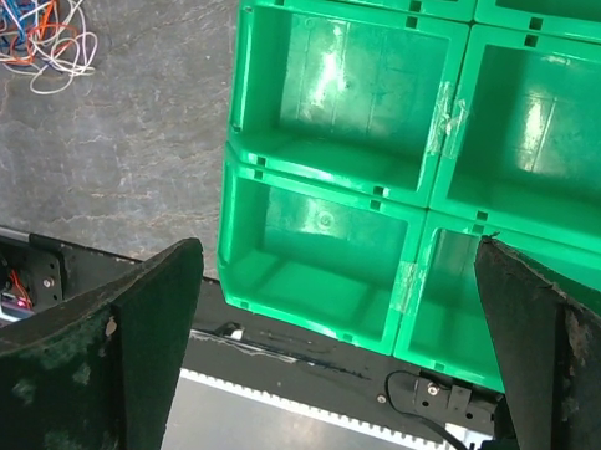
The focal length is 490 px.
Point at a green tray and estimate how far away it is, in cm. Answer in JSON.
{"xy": [344, 88], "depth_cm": 39.9}
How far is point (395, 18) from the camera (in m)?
0.297
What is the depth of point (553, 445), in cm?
9.7
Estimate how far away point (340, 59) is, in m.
0.394
